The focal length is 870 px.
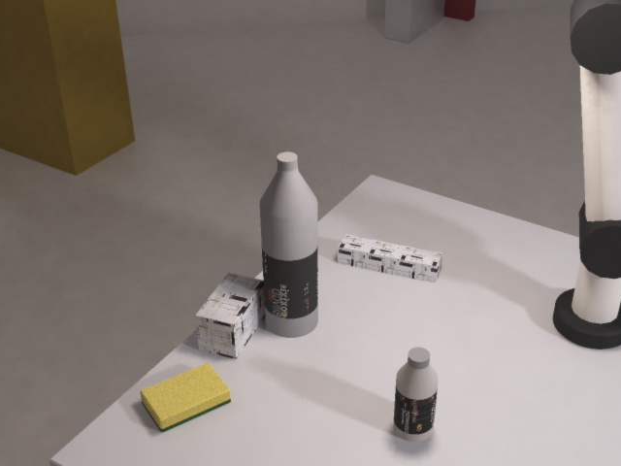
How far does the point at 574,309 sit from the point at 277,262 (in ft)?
1.62

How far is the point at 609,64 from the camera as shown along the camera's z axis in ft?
3.71

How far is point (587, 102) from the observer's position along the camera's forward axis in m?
1.20

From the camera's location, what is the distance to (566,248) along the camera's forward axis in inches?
63.63

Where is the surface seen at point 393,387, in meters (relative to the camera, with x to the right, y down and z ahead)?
(0.126, 0.235, 1.316)

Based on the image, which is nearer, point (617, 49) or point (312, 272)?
point (617, 49)

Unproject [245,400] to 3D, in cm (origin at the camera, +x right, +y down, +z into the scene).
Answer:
(-9.8, 25.0, 129.9)

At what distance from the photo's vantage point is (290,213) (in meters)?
1.28

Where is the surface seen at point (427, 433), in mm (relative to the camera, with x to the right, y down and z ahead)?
(166, 284, 1224)

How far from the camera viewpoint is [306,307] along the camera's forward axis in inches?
54.67

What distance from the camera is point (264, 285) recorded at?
1393 millimetres

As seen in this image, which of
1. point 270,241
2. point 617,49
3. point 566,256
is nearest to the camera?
point 617,49

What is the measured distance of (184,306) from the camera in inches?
99.10

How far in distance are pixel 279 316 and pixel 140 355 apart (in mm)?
1052

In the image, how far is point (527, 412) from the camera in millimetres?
1270

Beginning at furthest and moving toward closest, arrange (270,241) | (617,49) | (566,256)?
1. (566,256)
2. (270,241)
3. (617,49)

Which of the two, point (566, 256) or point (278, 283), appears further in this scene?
point (566, 256)

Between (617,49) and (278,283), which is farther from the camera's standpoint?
(278,283)

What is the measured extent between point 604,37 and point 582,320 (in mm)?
484

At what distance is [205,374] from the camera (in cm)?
130.9

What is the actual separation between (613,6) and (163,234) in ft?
6.42

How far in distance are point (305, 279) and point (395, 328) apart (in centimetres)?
18.7

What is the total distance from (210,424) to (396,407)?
27.1cm
